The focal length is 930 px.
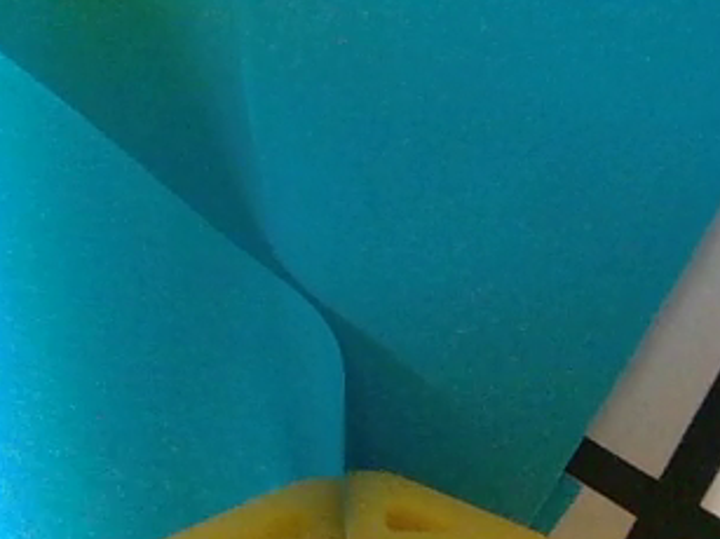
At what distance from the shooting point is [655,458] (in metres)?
0.087

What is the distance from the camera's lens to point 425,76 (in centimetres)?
9.2

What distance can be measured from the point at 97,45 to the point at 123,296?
1.19 inches

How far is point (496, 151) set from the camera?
0.090m

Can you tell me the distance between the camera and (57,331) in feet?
0.356

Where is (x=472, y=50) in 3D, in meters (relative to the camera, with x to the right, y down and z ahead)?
(0.011, -0.022, 0.090)

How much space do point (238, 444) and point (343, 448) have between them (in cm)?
1.2

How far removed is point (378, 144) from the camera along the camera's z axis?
94mm

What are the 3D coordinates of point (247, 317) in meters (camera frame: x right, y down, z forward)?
(-0.012, 0.005, 0.100)

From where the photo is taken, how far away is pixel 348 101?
9.5cm

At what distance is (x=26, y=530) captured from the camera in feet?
0.364

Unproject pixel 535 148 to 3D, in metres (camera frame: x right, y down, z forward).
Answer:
(0.017, -0.012, 0.088)

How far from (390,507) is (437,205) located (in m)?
0.029

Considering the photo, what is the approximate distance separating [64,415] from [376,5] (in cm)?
5.9

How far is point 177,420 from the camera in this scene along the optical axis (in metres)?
0.103

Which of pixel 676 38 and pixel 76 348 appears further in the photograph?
pixel 76 348

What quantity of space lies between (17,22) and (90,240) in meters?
0.030

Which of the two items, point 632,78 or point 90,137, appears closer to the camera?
point 632,78

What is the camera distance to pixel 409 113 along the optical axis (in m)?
0.093
